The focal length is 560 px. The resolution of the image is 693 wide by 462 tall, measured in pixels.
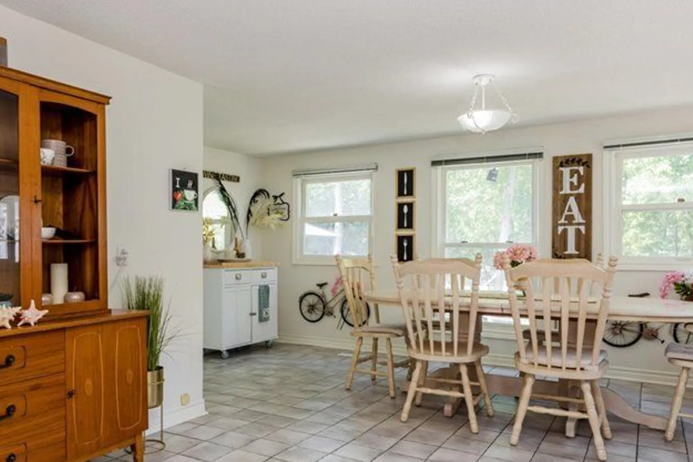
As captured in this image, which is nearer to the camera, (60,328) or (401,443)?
(60,328)

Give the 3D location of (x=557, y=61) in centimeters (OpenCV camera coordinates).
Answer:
(126, -103, 376)

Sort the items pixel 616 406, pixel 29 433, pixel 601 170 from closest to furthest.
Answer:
pixel 29 433 → pixel 616 406 → pixel 601 170

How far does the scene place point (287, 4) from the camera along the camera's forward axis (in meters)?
2.72

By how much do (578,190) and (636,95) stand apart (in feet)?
3.45

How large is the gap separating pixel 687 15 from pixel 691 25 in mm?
178

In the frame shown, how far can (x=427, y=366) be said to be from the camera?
13.3ft

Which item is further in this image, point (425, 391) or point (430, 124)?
point (430, 124)

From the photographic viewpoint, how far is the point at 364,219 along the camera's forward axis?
21.5 ft

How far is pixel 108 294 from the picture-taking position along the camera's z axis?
9.96 ft

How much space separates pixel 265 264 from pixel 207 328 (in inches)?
41.0

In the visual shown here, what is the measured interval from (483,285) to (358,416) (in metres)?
2.50

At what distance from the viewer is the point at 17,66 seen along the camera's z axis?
2.65 m

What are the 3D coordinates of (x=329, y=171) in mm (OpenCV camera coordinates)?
(-257, -681, 6707)

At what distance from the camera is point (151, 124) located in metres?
3.44

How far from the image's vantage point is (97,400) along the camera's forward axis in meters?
2.43

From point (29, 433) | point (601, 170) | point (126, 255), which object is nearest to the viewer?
point (29, 433)

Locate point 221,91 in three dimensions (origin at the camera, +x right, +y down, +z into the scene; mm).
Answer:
(-947, -1024, 4132)

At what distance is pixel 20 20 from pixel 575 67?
329cm

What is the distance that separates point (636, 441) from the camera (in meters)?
3.55

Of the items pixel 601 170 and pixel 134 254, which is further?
pixel 601 170

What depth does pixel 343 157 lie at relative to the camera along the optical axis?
21.8 feet

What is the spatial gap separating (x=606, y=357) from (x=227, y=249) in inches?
166
